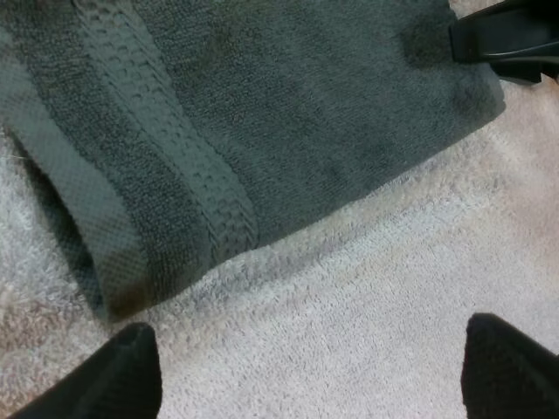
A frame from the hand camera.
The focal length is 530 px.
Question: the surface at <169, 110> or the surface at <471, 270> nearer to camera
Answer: The surface at <169, 110>.

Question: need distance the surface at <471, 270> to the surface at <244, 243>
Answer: About 18.9 cm.

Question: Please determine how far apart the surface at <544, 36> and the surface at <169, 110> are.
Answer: About 19.9 cm.

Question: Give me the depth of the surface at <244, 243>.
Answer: About 22.9 cm.

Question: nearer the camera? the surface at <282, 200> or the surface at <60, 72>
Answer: The surface at <60, 72>.

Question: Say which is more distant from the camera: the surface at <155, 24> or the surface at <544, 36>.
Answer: The surface at <544, 36>.

